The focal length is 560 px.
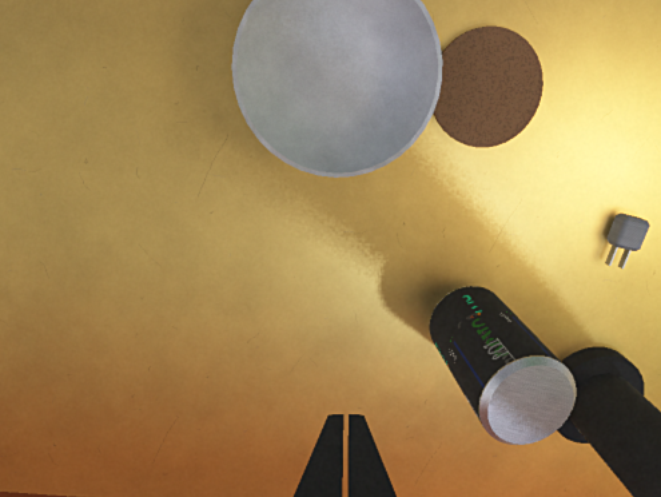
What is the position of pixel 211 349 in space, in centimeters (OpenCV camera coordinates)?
(-9.3, 7.9, 45.0)

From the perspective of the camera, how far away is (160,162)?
398 millimetres

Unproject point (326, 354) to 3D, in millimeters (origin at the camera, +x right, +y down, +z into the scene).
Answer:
(-3, 87, 463)

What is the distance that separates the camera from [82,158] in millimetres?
392

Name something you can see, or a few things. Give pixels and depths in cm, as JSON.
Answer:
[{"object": "charger", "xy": [626, 237], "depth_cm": 44.2}, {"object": "can", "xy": [501, 366], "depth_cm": 34.9}, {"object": "coaster", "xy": [488, 87], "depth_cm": 40.2}, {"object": "bowl", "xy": [337, 66], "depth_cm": 38.6}]

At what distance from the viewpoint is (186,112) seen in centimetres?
38.9

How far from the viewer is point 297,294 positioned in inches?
17.43

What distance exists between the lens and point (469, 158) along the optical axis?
1.386 feet

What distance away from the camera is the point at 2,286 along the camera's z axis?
1.360ft

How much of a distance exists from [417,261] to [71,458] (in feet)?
1.048

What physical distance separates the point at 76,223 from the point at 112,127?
74 mm

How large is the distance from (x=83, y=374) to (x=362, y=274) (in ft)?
0.746

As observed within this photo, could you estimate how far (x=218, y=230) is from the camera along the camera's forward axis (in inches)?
16.49

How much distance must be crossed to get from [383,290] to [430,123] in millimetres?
136

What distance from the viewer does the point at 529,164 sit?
430 millimetres
